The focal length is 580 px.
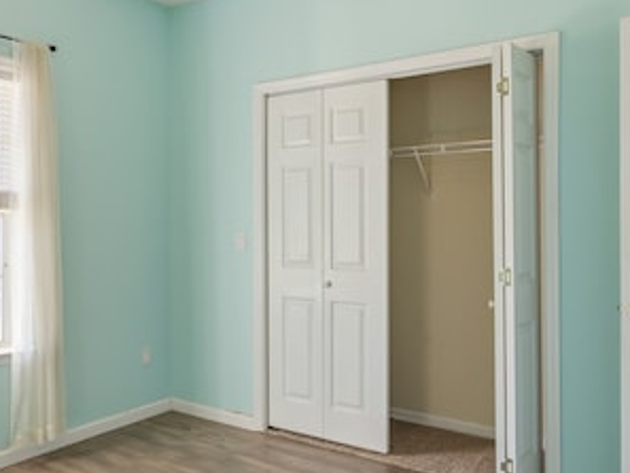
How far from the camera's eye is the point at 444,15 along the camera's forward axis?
11.0ft

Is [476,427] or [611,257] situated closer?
[611,257]

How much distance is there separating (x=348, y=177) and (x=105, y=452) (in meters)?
2.27

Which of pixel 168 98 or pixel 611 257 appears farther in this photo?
pixel 168 98

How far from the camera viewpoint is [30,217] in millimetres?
3155

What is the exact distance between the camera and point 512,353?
2959 mm

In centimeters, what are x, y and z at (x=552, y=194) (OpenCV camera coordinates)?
(114, -21, 310)

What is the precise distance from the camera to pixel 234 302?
408 centimetres

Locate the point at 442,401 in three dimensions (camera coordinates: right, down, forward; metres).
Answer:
(0.84, 1.15, 4.25)

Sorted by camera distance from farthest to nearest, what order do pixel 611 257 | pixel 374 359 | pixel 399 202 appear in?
pixel 399 202, pixel 374 359, pixel 611 257

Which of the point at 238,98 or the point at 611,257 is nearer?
the point at 611,257

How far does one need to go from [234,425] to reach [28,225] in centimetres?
197

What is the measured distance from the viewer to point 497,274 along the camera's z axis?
3.00 meters

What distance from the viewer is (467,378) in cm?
416

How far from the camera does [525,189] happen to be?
3075 mm

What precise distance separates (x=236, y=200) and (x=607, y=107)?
2.22m

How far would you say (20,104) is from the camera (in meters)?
3.12

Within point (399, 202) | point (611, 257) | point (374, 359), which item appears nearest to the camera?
point (611, 257)

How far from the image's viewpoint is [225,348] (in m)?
4.11

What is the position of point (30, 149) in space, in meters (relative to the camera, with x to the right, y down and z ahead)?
(-1.65, -0.50, 3.15)

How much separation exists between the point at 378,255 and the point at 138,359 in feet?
6.07

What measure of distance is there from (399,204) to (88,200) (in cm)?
221

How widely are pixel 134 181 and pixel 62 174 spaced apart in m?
0.60
